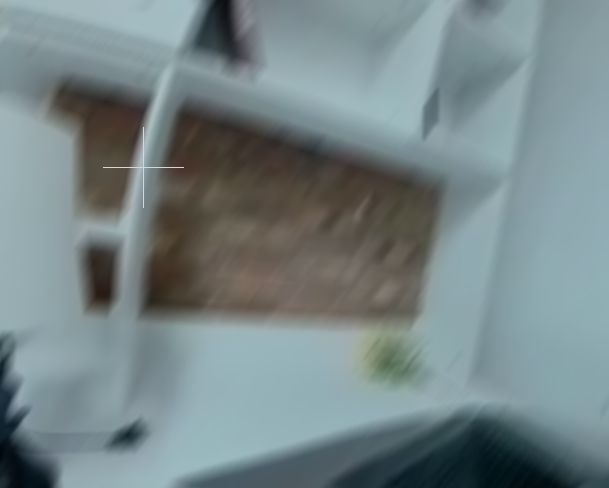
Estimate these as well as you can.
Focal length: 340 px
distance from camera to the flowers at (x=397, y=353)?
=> about 73.3 centimetres
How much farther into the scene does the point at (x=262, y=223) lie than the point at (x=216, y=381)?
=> about 20.7 centimetres
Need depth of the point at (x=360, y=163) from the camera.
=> about 92.8 centimetres
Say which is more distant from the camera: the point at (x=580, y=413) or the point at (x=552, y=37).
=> the point at (x=552, y=37)
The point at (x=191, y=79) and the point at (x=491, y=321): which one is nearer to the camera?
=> the point at (x=191, y=79)
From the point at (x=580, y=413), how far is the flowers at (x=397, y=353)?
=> about 59.1 centimetres
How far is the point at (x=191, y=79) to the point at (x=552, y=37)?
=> about 122.2 centimetres
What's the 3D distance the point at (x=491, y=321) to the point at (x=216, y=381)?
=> about 88.8 centimetres
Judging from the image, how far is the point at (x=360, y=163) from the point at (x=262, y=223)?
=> about 29.9 centimetres
